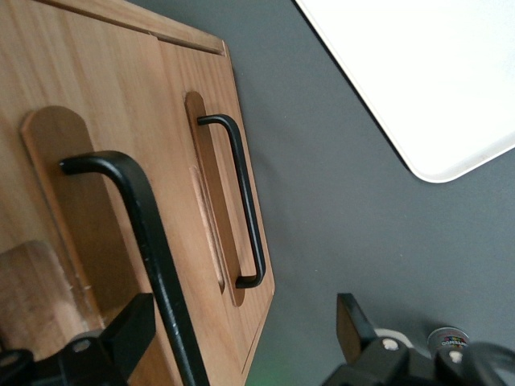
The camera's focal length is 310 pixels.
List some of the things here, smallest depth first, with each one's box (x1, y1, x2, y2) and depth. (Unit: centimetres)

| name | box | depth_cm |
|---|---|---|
| wooden cabinet | [0, 0, 274, 386] | 18.3 |
| white tray | [296, 0, 515, 183] | 32.3 |
| small can | [427, 326, 469, 359] | 40.5 |

